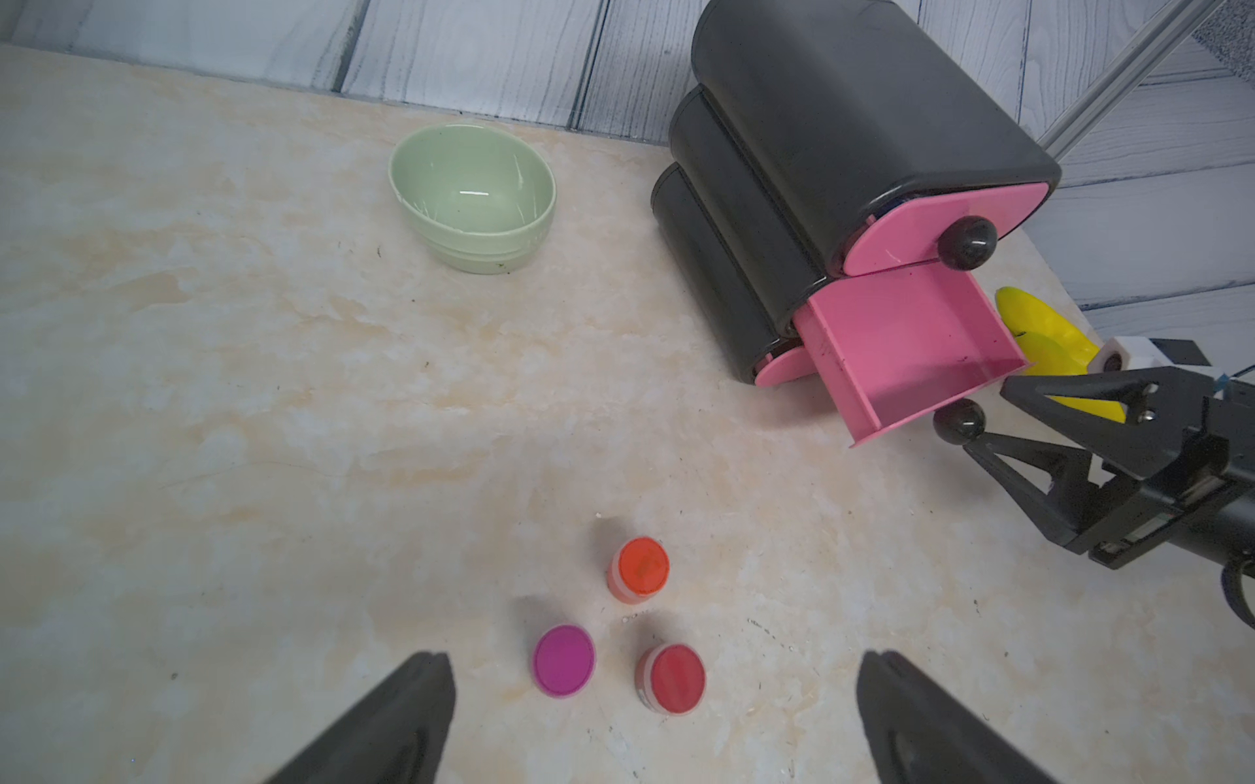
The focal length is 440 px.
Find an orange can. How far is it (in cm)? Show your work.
Location: (638, 570)
Endpoints: (609, 589), (665, 552)
Span in the image = √((665 − 609)² + (589 − 552)²) = 67 px
Real span ≈ 3.9 cm
Depth = focal length × real span ÷ span in the image = 440 × 3.9 ÷ 67 = 25.6 cm
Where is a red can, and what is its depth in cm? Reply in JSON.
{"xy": [669, 668], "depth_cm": 23.1}
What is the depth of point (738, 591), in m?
0.29
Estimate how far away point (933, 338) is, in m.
0.33
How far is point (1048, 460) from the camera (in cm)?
29.2
